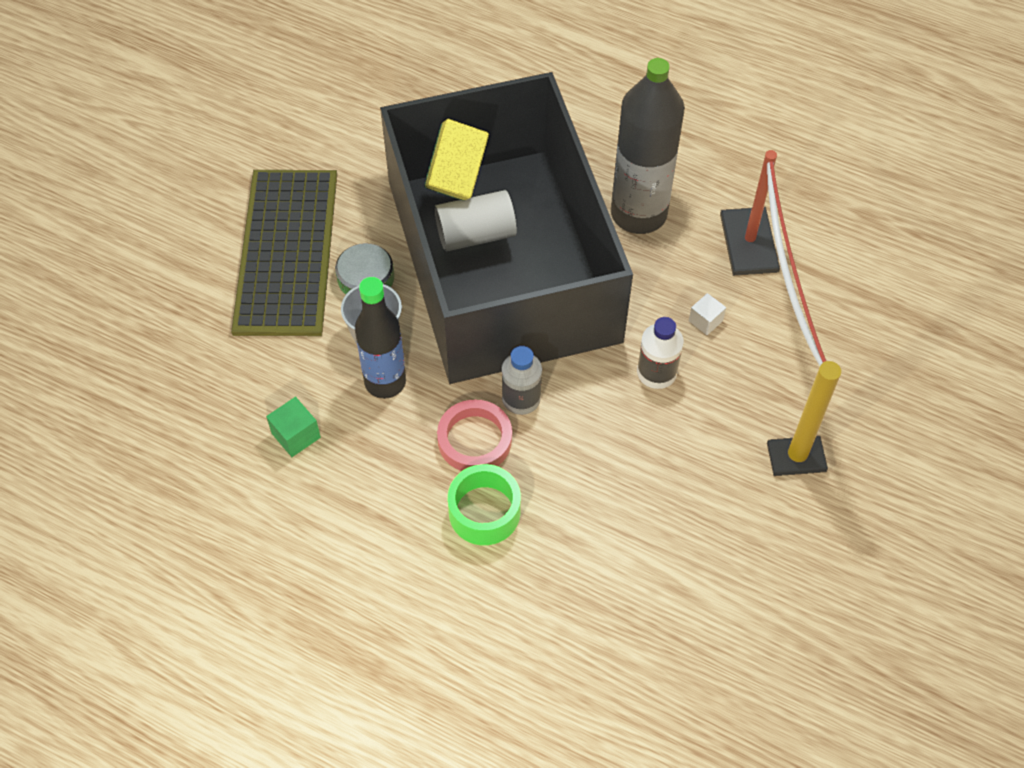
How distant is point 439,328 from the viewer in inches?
73.43

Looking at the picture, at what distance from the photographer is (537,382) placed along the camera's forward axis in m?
1.836

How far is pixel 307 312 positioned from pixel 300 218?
0.174 meters

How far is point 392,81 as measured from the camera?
7.263 feet

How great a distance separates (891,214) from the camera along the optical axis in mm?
2075

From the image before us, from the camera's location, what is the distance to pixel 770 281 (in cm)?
201.0

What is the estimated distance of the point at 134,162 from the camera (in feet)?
6.969

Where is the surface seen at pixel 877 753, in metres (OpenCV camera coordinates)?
(0.445, 0.449, 1.648)

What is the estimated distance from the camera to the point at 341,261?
1.983 meters

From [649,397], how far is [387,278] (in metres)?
0.418

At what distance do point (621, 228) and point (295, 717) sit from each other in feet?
2.858

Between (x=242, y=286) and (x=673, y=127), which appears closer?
(x=673, y=127)

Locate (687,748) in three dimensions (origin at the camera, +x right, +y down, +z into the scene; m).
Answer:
(0.214, 0.444, 1.651)

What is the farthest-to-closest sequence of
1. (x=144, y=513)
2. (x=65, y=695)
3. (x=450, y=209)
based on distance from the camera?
(x=450, y=209), (x=144, y=513), (x=65, y=695)

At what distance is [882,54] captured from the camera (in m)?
2.247

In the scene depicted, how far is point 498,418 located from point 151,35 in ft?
3.117

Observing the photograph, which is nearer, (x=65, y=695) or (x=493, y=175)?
(x=65, y=695)
